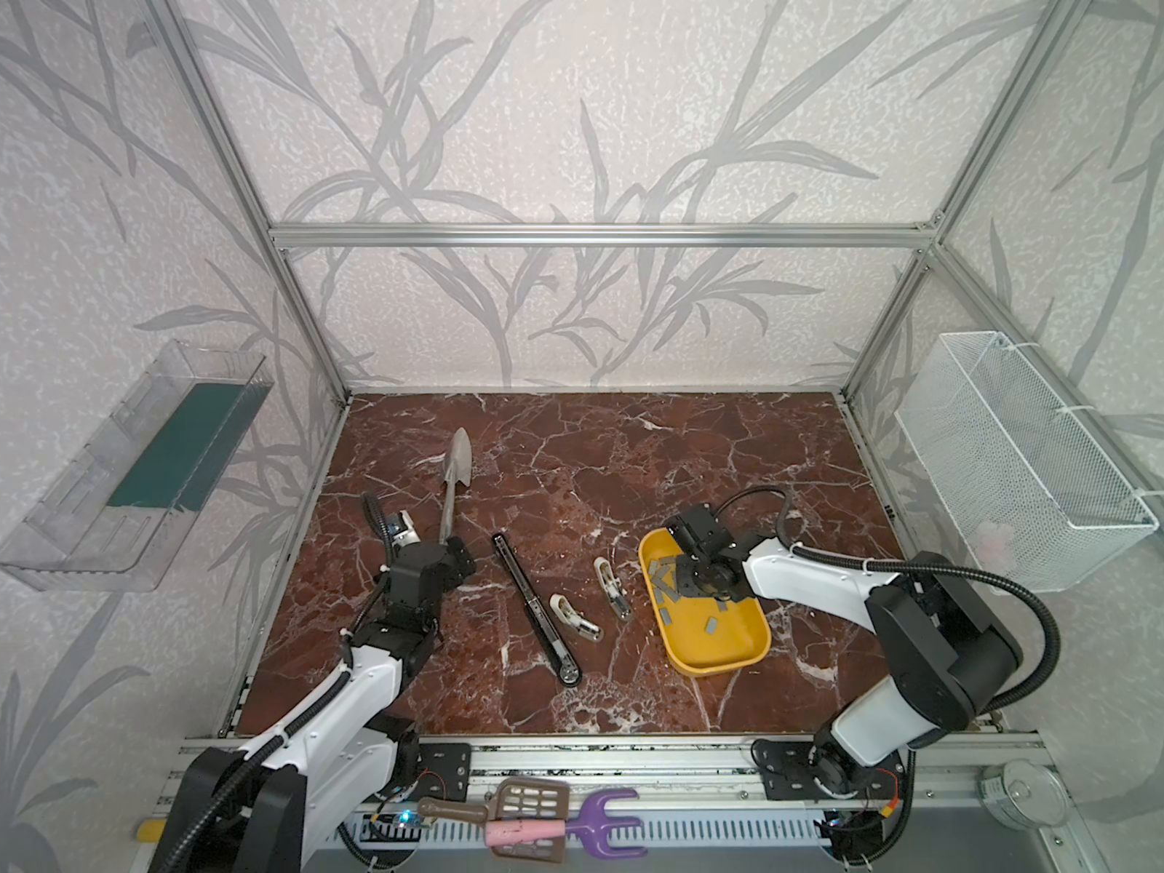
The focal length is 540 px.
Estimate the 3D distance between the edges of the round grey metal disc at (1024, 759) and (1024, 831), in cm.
8.2
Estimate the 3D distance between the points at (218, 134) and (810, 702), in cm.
125.0
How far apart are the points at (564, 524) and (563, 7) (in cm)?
80.6
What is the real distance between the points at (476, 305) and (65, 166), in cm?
62.4
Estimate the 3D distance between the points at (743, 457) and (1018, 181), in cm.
62.0
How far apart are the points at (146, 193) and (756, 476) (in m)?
1.10
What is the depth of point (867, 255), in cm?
102.3
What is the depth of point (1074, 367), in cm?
73.7
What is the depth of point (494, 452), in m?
1.12
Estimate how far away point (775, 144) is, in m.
0.87
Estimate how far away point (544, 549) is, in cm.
98.4
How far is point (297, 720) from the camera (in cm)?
48.6
